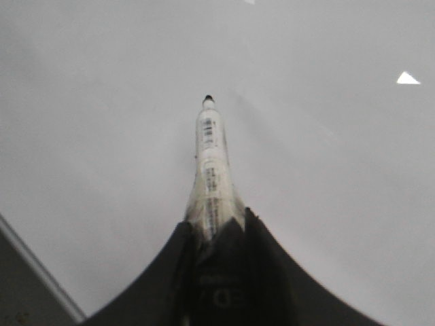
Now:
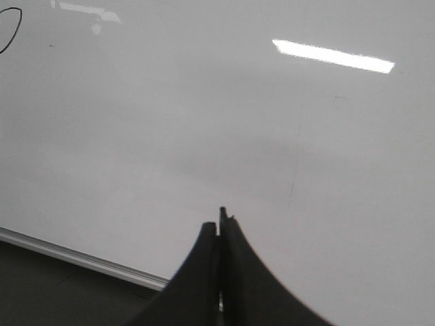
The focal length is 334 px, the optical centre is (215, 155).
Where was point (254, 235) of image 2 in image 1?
out of view
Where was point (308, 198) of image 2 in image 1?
out of view
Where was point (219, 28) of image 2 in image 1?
out of view
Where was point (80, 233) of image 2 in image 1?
out of view
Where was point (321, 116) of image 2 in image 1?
out of view
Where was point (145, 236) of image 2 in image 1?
out of view
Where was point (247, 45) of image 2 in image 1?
out of view
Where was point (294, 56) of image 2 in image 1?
out of view
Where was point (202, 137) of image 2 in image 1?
out of view
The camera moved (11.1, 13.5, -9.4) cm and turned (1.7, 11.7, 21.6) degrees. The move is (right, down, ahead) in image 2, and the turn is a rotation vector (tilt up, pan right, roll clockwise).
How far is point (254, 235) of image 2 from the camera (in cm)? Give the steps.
In image 1: out of view, so can't triangulate
Estimated depth: about 36.1 cm
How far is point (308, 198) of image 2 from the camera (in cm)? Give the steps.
In image 1: out of view, so can't triangulate
Estimated depth: about 33.8 cm
